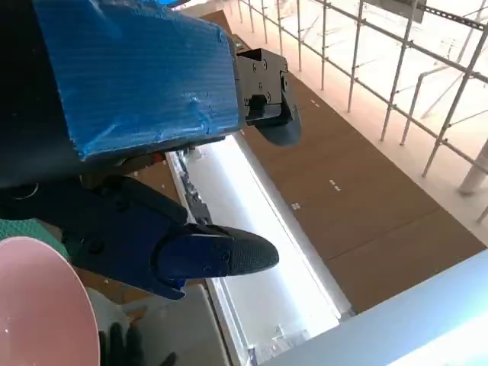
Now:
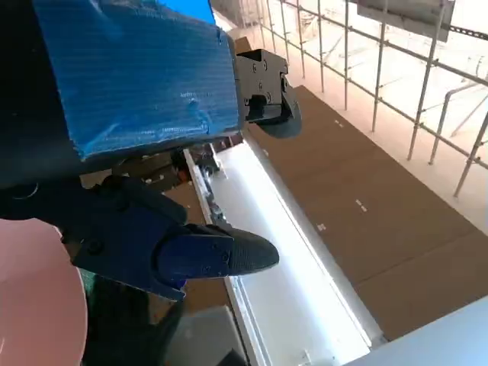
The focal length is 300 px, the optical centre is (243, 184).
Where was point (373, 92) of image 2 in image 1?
[349, 72]
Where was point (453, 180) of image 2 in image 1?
[422, 161]
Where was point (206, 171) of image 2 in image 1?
[181, 151]
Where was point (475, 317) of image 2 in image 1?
[434, 289]
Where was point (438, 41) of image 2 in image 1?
[413, 22]
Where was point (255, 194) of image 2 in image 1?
[230, 173]
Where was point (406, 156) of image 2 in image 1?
[379, 137]
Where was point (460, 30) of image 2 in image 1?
[435, 11]
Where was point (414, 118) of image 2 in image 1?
[388, 99]
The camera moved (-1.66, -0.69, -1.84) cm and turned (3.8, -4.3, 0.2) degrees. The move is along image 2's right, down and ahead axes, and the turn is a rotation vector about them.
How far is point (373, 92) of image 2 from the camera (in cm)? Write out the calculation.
In image 1: (349, 72)
Lens distortion: small
Corrected for the turn = (349, 72) rotated by (-3.8, 4.3, -0.2) degrees = (372, 91)
Shift in x = 372 - 373 = -1 px, too small to triangulate
Depth by eye: about 313.9 cm
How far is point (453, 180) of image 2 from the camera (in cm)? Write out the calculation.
In image 1: (422, 161)
Lens distortion: small
Corrected for the turn = (422, 161) rotated by (-3.8, 4.3, -0.2) degrees = (453, 180)
Shift in x = 453 - 453 = 0 px, too small to triangulate
Depth by eye: about 249.4 cm
